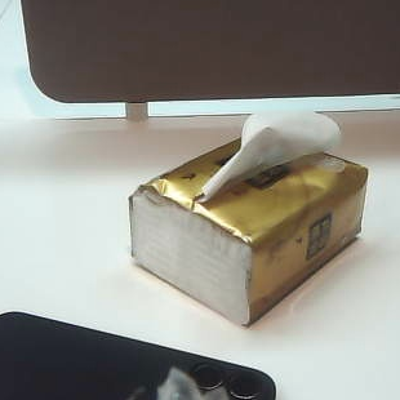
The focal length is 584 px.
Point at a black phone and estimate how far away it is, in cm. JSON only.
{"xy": [66, 399], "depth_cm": 27.8}
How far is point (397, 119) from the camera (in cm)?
63.3
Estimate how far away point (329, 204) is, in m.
0.36
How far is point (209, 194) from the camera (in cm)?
33.5
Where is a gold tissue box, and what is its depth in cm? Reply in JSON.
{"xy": [250, 227], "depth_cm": 32.2}
